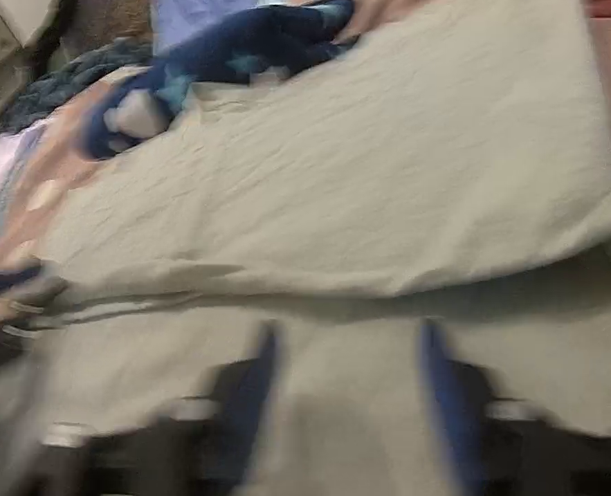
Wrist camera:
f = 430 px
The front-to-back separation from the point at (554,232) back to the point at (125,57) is 0.910 m.
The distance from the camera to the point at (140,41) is 1.039 m.
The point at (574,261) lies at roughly 0.103 m from the camera.
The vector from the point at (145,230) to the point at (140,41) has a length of 1.041 m.
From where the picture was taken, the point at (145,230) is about 0.254 m away.
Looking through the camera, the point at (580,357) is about 0.082 m away.
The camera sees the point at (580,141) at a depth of 0.113 m.
